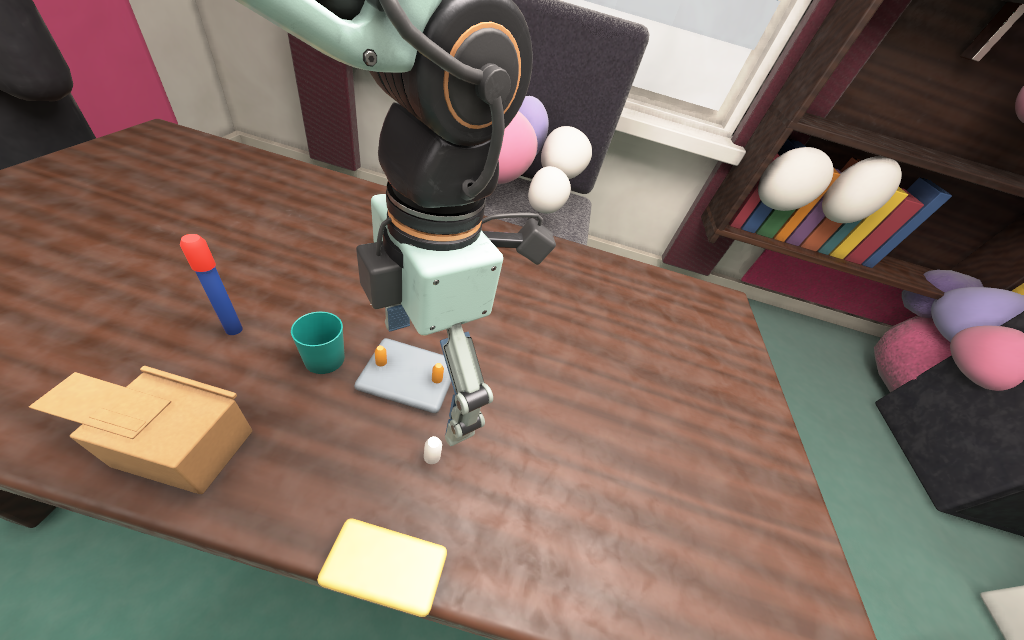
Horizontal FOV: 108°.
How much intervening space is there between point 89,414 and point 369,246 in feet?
1.423

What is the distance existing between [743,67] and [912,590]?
83.23 inches

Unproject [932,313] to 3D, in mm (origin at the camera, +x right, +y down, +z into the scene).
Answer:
(1997, -31, 1791)

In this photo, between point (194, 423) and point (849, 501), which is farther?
point (849, 501)

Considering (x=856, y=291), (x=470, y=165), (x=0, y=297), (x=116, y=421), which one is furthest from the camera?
(x=856, y=291)

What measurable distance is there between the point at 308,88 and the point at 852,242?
2.778 meters

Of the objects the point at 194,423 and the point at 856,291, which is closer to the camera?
the point at 194,423

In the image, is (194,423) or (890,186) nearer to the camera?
(194,423)

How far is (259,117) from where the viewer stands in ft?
7.513

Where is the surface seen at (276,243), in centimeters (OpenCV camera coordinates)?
(-49.4, -16.0, 79.1)

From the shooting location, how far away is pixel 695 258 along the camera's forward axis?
2.168 metres

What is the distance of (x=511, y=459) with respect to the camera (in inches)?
22.39

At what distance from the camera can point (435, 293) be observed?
24.0 cm

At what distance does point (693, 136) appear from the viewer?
170.6cm

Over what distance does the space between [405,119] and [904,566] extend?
2126mm

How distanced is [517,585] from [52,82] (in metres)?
1.330

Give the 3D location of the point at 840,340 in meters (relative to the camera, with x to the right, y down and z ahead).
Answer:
(1.977, 0.123, 2.270)

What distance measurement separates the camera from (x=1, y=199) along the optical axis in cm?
72.2

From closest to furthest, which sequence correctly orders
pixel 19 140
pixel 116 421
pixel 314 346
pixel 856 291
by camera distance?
pixel 116 421 → pixel 314 346 → pixel 19 140 → pixel 856 291

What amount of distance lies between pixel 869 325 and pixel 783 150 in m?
1.455

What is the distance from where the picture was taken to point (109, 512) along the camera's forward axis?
0.433 m

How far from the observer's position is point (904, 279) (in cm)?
179.0

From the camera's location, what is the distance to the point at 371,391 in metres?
0.585
